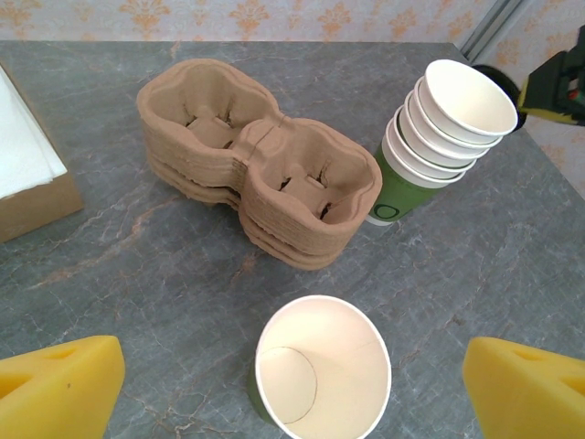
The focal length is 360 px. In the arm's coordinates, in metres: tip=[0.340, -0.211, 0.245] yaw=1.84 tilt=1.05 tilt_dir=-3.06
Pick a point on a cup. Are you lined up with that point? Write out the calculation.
Cup: pixel (320, 379)
Spot straight below the gripper: (204, 416)
Error right in the image ≈ 0.091 m
Error up in the image ≈ 0.029 m
Image right, in the arm's axes = (cos(yaw), sin(yaw)) = (cos(1.84), sin(1.84)) = (-0.266, 0.964)
Image up, in the arm's axes = (-sin(yaw), cos(yaw)) = (-0.964, -0.266)
Move = error right × image right + error up × image up = 0.091 × (-0.266, 0.964) + 0.029 × (-0.964, -0.266) = (-0.052, 0.080) m
Goal = tip + move = (0.340, -0.211) + (-0.052, 0.080) = (0.288, -0.131) m
Length of the move = √((-0.052)² + 0.080²) = 0.095 m
Lined up (within 0.02 m)? 0.095 ≥ 0.02, so no
